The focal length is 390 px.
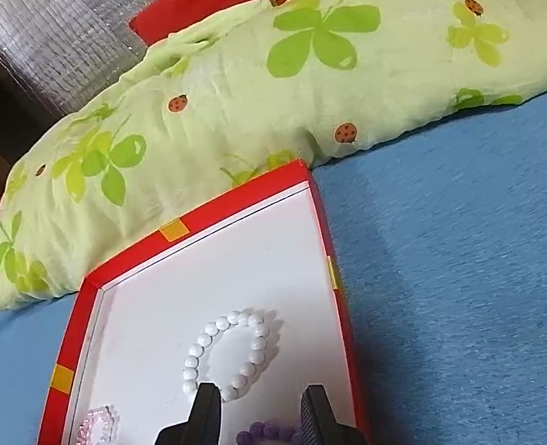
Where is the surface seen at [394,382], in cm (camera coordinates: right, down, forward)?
(6.5, 8.2, 18.3)

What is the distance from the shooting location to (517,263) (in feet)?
0.637

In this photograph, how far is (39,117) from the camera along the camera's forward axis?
3.014 ft

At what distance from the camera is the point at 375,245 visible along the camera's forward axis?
255 mm

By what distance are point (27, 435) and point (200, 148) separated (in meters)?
0.344

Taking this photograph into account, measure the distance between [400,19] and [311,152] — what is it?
0.142m

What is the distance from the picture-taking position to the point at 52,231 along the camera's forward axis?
0.378m

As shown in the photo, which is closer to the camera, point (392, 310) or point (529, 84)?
point (392, 310)

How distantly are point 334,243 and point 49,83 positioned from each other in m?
0.962

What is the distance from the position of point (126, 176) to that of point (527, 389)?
1.164 ft

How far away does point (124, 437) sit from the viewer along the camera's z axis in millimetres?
234

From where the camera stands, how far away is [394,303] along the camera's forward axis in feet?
0.711

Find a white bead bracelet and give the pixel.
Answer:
[226, 358]

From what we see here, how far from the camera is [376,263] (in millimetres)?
244

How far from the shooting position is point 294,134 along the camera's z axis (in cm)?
30.4

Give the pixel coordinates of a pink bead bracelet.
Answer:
(96, 430)

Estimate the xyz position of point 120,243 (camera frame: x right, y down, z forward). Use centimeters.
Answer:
(-16.2, 1.9, 38.6)

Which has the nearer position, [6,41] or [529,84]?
[529,84]
